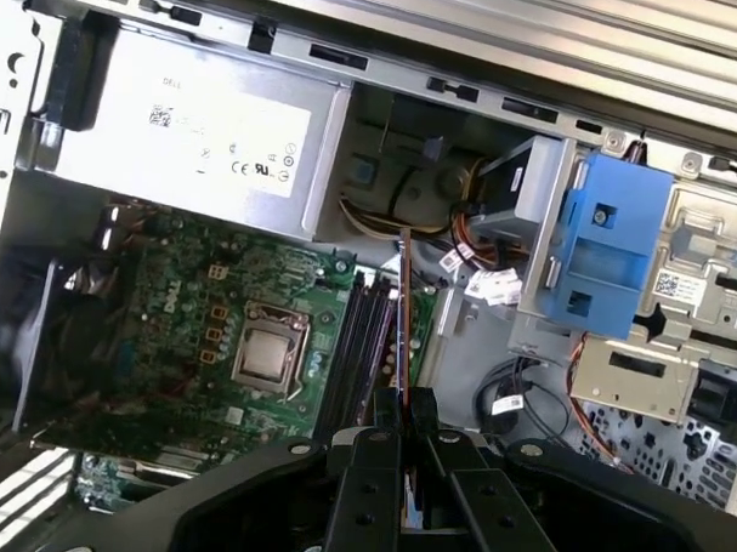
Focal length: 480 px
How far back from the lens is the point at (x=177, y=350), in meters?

0.380 meters

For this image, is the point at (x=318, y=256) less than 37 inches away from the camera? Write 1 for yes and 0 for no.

1

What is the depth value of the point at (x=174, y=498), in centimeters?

8.9 centimeters

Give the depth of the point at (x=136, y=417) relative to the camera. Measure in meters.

0.366 meters

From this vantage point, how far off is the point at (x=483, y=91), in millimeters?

222 millimeters

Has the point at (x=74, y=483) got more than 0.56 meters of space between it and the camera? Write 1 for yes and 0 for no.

0

